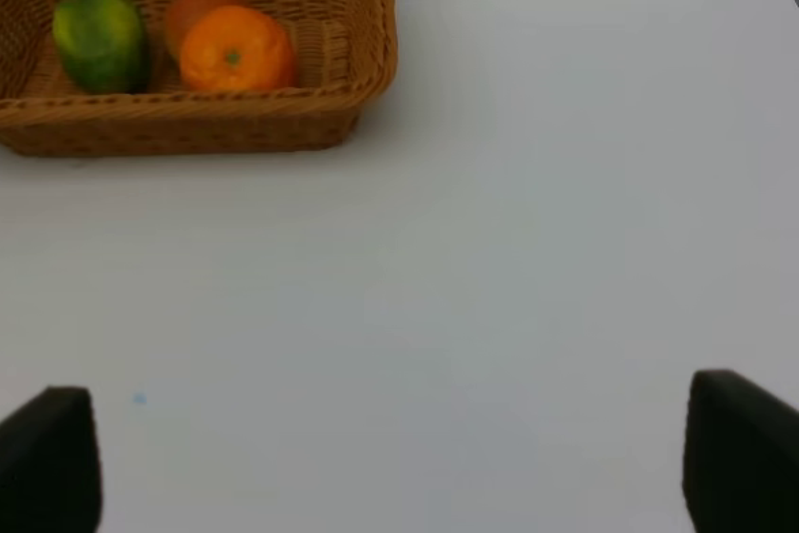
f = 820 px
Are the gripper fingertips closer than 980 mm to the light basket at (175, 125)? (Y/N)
Y
